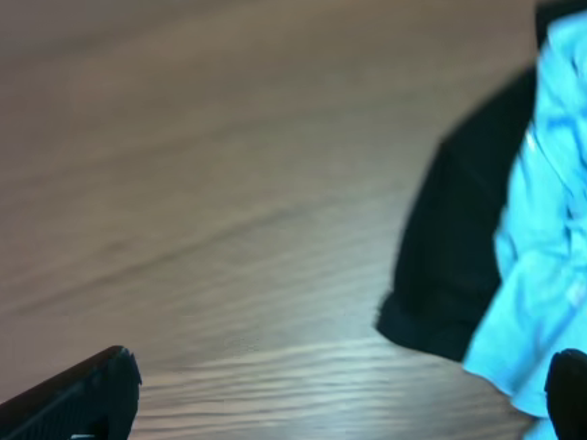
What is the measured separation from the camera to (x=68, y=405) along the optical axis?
7.7 centimetres

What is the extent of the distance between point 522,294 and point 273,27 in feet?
1.15

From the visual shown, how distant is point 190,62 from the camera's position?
47.0cm

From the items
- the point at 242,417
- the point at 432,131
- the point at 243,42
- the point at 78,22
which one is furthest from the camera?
the point at 78,22

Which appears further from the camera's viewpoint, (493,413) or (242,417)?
(242,417)

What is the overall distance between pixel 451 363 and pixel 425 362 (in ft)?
0.06

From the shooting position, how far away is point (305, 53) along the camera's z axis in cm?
43.5

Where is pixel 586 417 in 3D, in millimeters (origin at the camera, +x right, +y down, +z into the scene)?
(55, 37, 76)

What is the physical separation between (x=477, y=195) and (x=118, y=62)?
0.40m

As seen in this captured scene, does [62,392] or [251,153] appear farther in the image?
[251,153]

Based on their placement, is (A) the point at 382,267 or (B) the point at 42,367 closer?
(A) the point at 382,267

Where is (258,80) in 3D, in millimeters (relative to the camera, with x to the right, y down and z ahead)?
(-34, -140, 440)

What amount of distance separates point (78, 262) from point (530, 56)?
1.500 ft

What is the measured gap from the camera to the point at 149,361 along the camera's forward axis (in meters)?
0.38

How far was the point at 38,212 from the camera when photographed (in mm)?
463

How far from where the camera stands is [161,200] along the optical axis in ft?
1.41

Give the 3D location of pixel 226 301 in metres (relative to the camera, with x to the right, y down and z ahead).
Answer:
(-0.056, 0.069, 0.381)

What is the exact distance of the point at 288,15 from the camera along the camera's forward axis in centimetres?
45.5

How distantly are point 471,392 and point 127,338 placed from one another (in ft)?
0.94

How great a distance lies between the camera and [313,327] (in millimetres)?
354

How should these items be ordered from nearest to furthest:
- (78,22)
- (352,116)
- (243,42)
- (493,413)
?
(493,413) → (352,116) → (243,42) → (78,22)

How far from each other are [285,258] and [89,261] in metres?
0.19

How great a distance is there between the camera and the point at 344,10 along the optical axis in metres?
0.44
